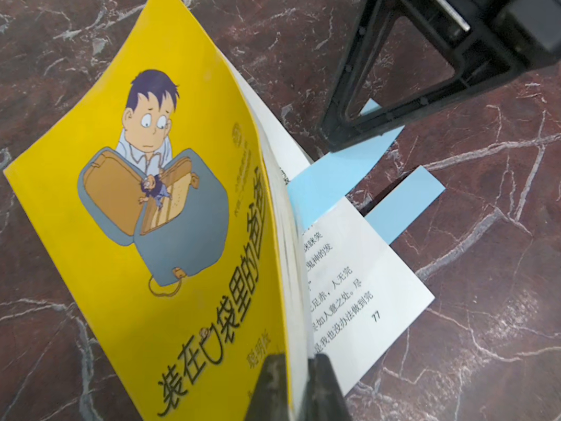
**Which direction, left or right, in the camera's frame, would you tell someone to slide the gripper so it sits level with the light blue sticky note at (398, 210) side to side?**
right

**From the point of view of a person staring straight into this camera, is the light blue sticky note toward their left or right?**
left

**Counting pixel columns from the left edge, does the yellow cover at (164, 251) come before the middle column?**
yes

**To group a napkin with the yellow cover at (164, 251), which side of the photo, right or left, should it be placed on?**
left

